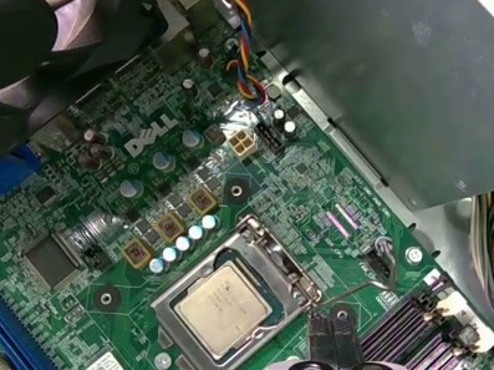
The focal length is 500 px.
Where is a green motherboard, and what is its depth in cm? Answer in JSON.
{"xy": [86, 310], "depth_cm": 22.0}
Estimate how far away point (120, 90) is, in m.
0.23
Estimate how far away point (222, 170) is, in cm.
23.2
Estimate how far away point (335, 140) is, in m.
0.24
